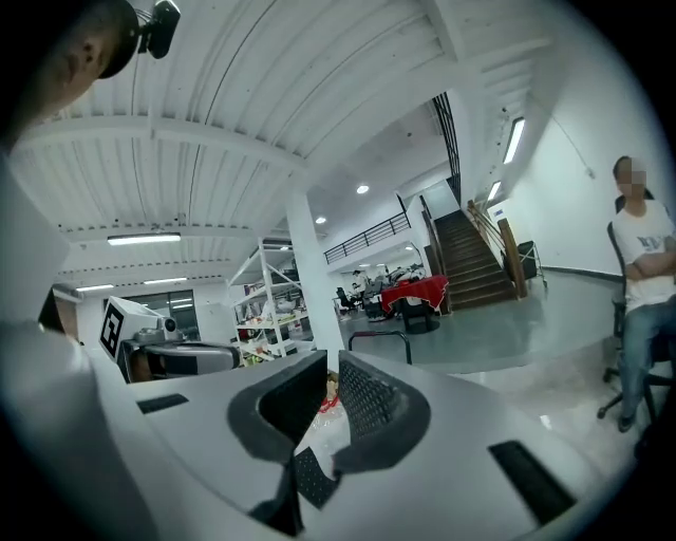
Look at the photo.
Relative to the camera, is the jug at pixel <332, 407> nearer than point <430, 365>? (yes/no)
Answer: yes
